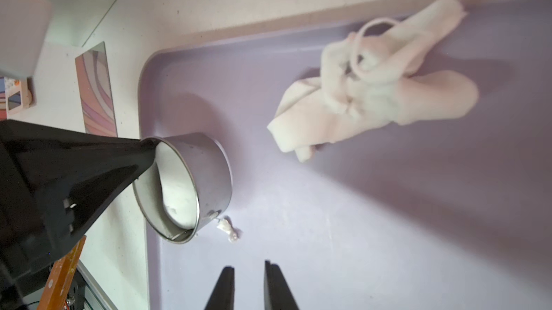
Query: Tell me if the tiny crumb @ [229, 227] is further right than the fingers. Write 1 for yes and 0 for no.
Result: 0
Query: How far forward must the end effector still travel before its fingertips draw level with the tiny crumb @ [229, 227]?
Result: Projected onto the approach axis, the distance from the fingertips to the tiny crumb @ [229, 227] comes to 3 inches.
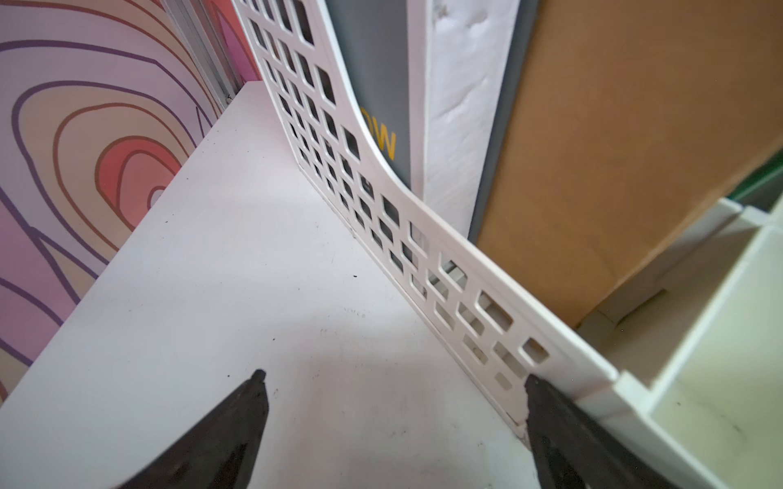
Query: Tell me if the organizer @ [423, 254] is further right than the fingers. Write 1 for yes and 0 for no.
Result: 1
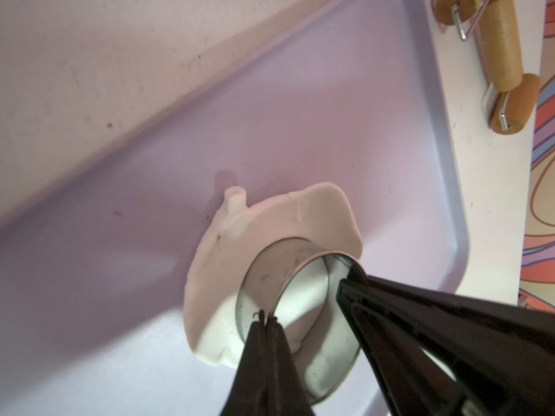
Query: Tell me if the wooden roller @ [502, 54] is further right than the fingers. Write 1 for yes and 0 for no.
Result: 1
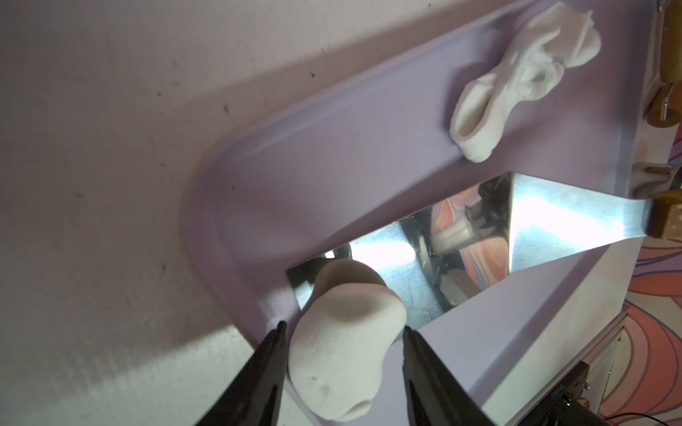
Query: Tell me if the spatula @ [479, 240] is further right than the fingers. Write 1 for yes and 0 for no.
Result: 1
